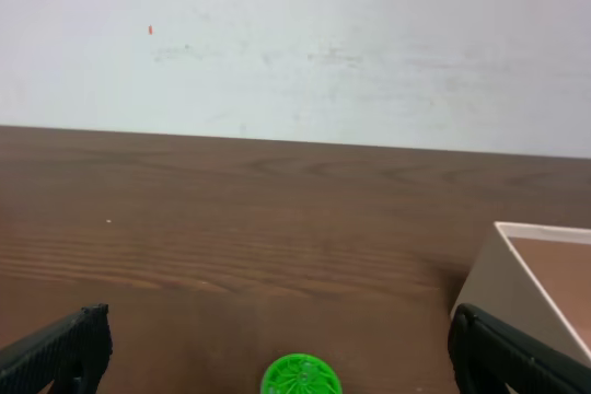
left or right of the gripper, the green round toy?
right
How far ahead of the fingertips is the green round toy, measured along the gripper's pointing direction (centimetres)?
approx. 8.4 cm
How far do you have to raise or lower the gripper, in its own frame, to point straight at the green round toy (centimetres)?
13.2 cm down
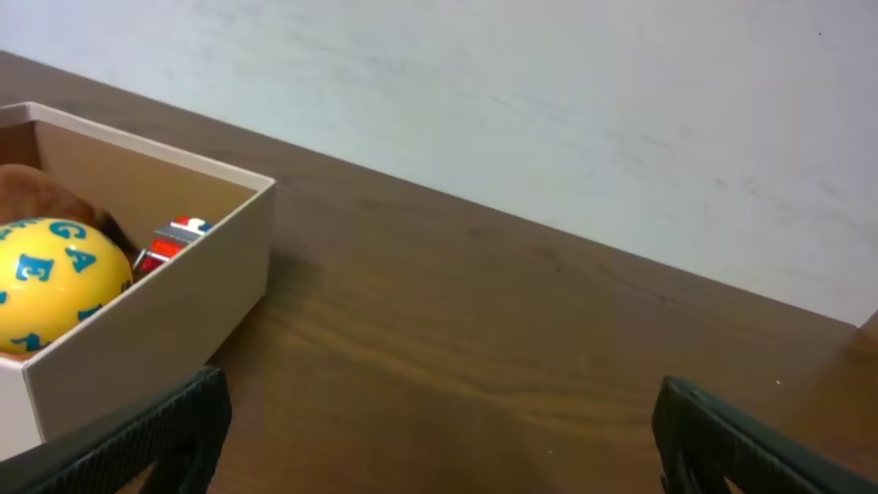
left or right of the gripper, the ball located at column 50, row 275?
left
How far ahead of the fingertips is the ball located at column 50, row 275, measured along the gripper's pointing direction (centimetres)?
approx. 9.3 cm
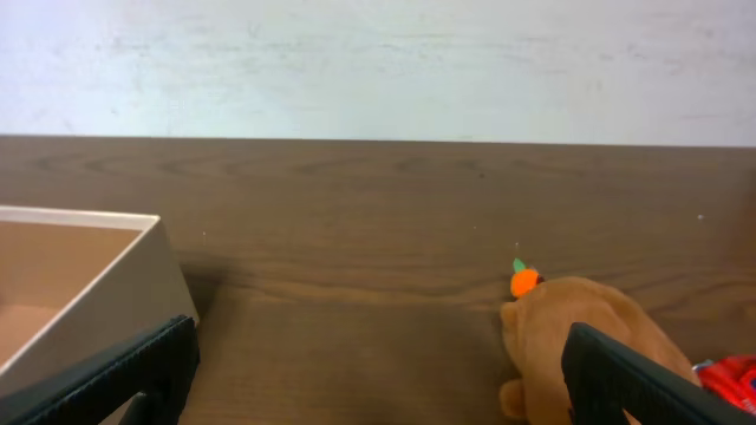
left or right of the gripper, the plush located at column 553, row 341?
right
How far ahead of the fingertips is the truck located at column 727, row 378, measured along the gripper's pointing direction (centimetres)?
approx. 8.7 cm
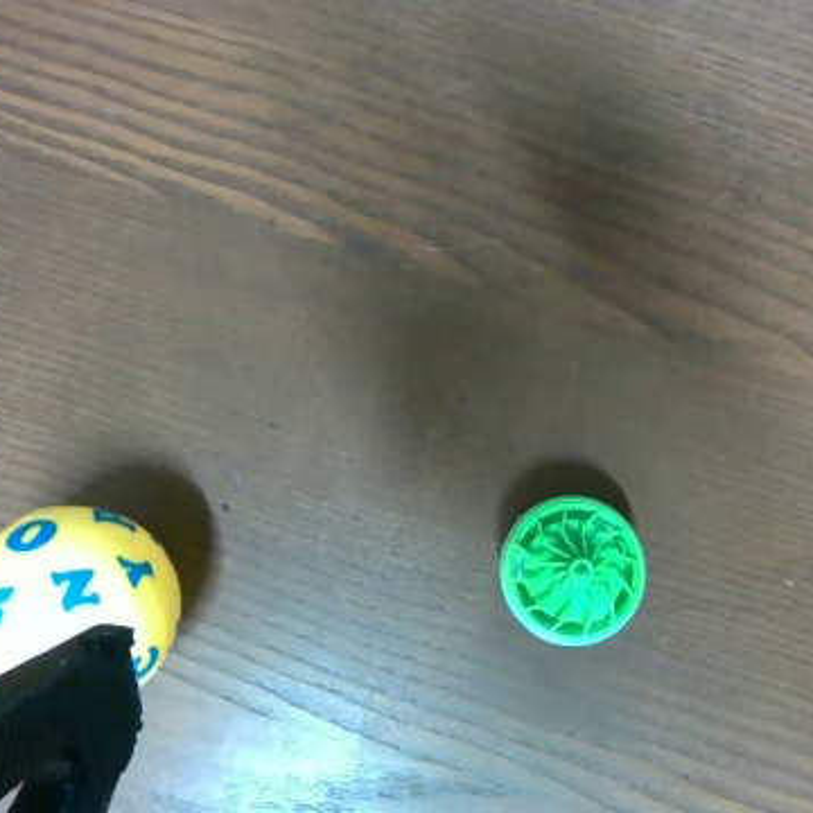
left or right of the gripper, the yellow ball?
left
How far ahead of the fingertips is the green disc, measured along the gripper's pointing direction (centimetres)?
approx. 13.4 cm
